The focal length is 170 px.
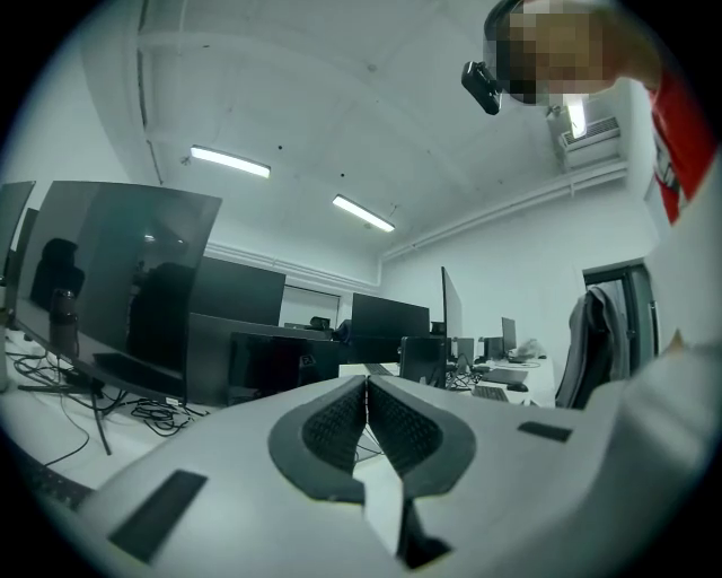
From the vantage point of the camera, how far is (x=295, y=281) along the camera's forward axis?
11.132ft

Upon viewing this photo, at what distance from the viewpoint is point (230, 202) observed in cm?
269.6

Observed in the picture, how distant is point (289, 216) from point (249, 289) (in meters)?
3.369

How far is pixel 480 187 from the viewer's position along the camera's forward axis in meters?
2.308

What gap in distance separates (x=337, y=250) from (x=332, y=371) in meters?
3.584

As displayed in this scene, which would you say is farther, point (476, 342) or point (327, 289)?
point (327, 289)

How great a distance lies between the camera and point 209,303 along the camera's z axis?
483 millimetres

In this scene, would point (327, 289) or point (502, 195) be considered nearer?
point (502, 195)

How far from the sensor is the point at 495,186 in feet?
7.187

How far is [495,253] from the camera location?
225.7 cm

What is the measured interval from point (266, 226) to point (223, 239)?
879 mm

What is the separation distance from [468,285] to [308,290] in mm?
3200

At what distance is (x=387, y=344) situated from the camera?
921mm

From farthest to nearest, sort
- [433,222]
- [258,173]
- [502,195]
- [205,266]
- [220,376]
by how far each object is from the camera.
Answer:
[433,222]
[502,195]
[258,173]
[205,266]
[220,376]

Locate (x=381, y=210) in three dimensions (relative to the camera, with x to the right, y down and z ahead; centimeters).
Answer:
(40.1, -157.0, 321.7)

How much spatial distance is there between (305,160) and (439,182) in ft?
7.231

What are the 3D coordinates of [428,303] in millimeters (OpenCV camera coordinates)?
(1250, 270, 3083)

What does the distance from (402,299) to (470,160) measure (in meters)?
2.806

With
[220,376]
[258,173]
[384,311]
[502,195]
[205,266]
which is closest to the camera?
[220,376]

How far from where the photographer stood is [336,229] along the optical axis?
381.7 centimetres

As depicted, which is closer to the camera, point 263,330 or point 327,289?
point 263,330

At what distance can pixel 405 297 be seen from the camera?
351.5cm

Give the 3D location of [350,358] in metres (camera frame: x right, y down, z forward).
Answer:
(-0.057, 0.344, 0.803)
